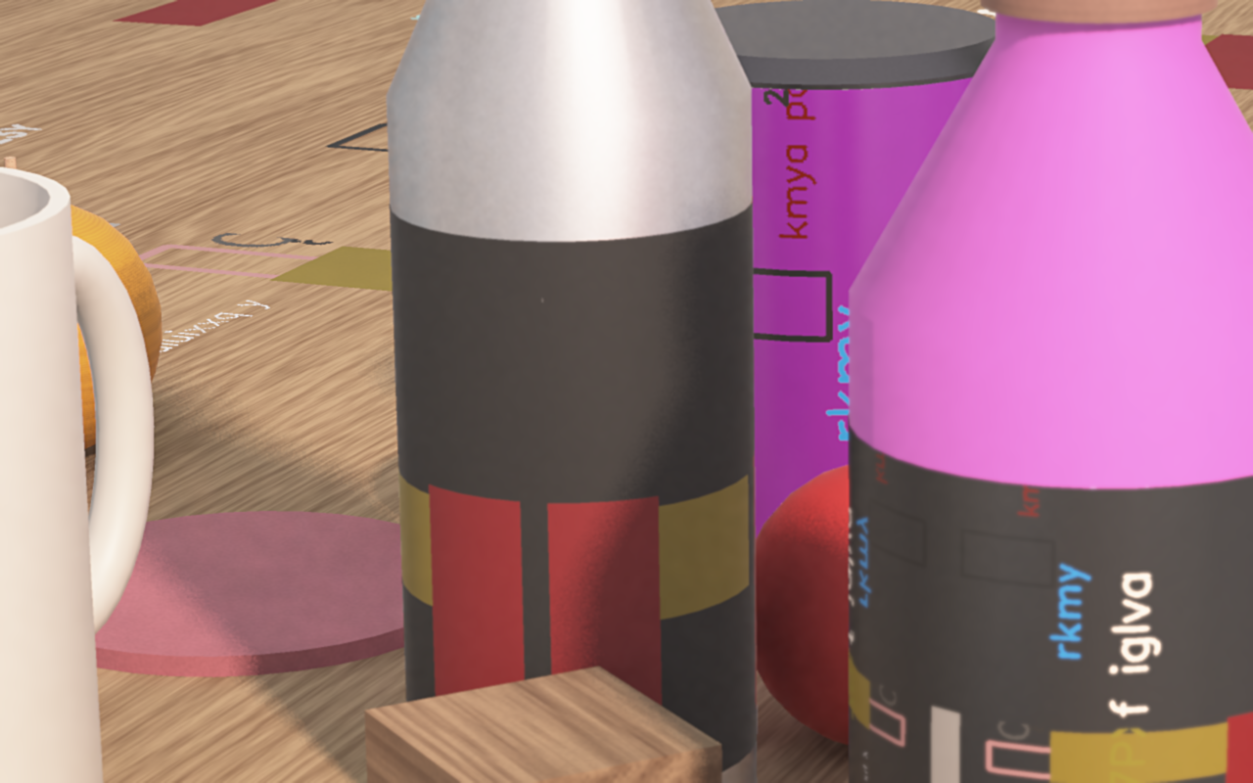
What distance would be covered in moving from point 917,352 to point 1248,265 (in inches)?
1.66

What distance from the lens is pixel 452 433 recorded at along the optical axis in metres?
0.594

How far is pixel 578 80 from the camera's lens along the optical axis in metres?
0.576

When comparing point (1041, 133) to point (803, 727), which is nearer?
point (1041, 133)

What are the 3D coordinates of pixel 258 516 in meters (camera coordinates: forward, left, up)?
(0.790, 0.076, -0.026)

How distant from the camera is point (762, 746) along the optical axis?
66.7 centimetres

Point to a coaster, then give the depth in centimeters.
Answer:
(256, 595), 74.0 centimeters

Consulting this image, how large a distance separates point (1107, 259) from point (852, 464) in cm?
4.9

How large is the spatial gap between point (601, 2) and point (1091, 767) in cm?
15.9

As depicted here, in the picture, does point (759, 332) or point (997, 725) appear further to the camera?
point (759, 332)

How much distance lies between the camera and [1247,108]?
3.978 feet

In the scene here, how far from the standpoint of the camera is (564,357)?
58.4 centimetres

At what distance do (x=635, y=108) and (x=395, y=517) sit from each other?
0.241 meters

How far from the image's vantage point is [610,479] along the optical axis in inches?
23.21

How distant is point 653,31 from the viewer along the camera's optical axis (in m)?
0.581

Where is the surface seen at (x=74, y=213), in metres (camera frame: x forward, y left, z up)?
(0.836, 0.121, 0.039)

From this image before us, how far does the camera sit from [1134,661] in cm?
47.4

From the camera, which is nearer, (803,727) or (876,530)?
(876,530)
